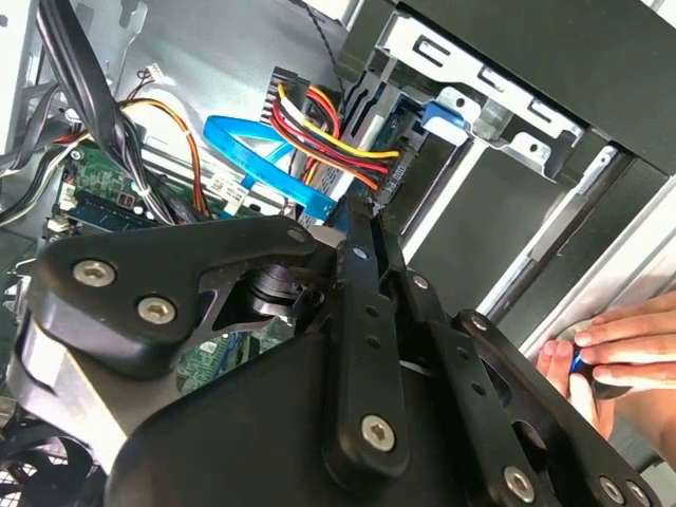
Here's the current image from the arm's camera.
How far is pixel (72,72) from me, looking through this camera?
0.164 m.

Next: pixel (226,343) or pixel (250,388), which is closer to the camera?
Pixel (250,388).

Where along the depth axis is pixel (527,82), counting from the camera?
0.136 m.

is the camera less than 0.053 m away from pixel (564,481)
No.

